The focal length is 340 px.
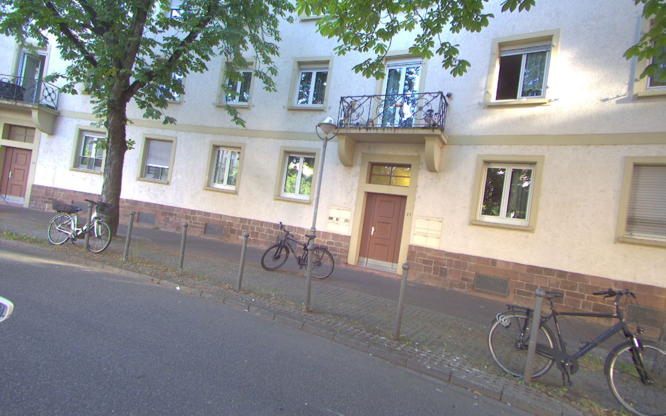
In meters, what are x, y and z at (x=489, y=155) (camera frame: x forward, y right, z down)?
(8.85, 4.02, -1.53)

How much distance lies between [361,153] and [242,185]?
4494mm

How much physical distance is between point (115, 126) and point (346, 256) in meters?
7.24

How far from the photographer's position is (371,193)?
10657 millimetres

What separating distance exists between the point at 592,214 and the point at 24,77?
21046mm

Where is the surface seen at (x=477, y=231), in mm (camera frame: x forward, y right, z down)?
(8854, 3707, 347)

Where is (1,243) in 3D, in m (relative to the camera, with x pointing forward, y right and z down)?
(7.59, -7.39, 0.55)

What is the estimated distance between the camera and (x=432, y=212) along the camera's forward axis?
31.2ft

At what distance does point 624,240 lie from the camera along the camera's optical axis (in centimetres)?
721

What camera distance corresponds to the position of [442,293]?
335 inches

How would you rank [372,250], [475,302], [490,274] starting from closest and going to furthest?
[475,302], [490,274], [372,250]

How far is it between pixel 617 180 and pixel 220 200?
37.6 ft

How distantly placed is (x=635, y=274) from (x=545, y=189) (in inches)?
94.5

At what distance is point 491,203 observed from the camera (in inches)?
522

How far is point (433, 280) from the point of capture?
30.4ft

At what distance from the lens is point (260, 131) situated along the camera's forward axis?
1210 centimetres

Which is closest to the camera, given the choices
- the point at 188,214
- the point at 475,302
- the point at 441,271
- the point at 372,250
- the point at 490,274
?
the point at 475,302

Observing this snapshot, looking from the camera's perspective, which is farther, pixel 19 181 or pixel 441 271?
pixel 19 181

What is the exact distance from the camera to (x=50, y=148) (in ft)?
45.7

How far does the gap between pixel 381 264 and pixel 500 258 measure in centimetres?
326

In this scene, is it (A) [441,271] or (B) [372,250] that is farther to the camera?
(B) [372,250]

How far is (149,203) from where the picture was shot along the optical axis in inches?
519

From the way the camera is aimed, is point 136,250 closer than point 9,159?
Yes
